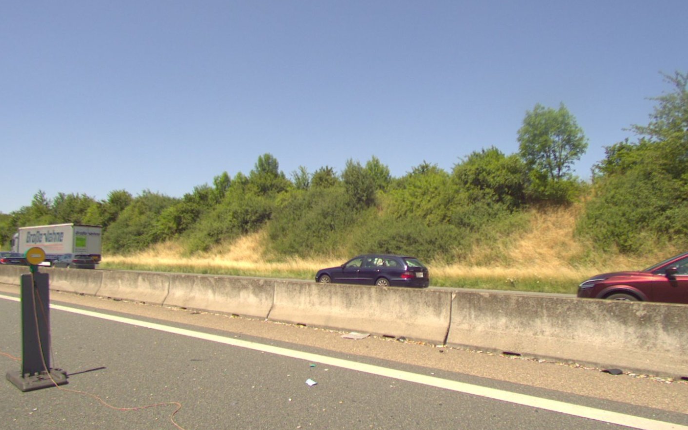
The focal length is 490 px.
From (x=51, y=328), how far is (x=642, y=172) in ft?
97.5

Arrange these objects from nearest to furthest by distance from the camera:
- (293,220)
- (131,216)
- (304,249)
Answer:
(304,249) < (293,220) < (131,216)

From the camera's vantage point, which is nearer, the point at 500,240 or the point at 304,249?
the point at 500,240

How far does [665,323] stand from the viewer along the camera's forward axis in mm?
5588

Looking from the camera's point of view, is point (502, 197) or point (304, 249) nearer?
point (502, 197)

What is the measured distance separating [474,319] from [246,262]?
3753 centimetres

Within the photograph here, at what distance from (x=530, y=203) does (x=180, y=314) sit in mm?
28104

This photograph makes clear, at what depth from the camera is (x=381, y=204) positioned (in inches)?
1660

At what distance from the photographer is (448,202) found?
1339 inches

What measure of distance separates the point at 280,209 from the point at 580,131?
26.4 metres

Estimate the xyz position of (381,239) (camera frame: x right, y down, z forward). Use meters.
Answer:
(2.54, 1.67, 33.29)

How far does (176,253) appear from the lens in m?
52.5

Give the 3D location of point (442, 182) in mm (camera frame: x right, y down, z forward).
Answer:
(6967, -2199, 34892)

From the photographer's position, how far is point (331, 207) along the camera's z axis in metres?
40.7

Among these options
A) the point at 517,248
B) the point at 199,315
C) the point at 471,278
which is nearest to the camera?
the point at 199,315

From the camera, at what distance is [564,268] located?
25.8 meters

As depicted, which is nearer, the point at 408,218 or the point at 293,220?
the point at 408,218

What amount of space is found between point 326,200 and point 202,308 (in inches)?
1313

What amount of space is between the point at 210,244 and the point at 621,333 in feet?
151

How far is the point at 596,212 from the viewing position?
2768cm

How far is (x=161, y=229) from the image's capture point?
5694cm

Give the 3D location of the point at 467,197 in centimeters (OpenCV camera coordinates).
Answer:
(843, -115, 3378)

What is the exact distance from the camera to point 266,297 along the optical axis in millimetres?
9975
